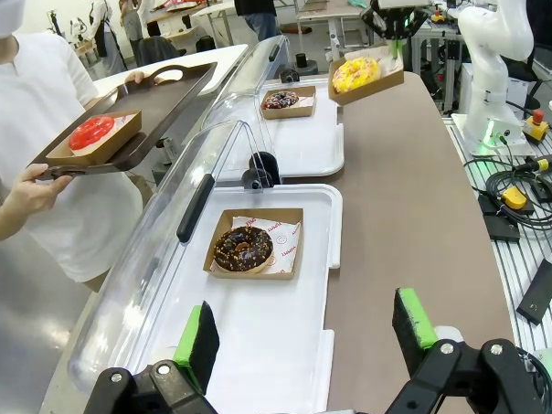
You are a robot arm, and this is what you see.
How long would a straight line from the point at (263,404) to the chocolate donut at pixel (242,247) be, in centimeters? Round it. 24
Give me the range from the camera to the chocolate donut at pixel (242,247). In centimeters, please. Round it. 51
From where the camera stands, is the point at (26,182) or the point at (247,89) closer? point at (26,182)
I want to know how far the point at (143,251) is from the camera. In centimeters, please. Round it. 34
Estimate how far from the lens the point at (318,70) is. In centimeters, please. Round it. 286
